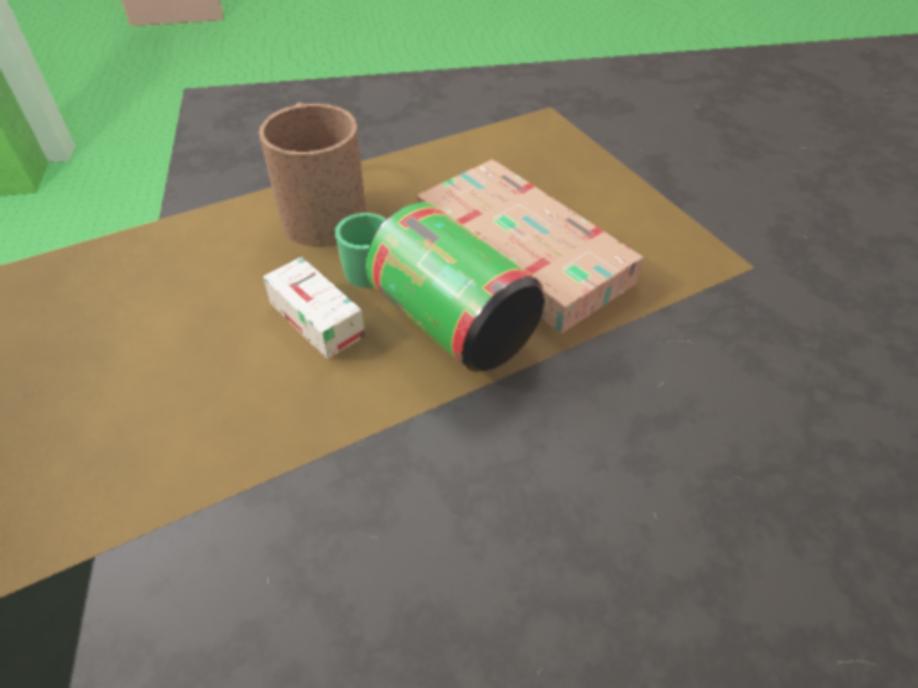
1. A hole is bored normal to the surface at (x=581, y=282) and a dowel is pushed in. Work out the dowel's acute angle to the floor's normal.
about 1°
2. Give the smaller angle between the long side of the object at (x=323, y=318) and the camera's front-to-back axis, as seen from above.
about 43°
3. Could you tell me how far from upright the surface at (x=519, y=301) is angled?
about 0°
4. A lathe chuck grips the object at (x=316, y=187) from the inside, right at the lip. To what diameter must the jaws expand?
about 0.066 m
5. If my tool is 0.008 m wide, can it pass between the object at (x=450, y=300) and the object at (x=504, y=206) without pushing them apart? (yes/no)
yes
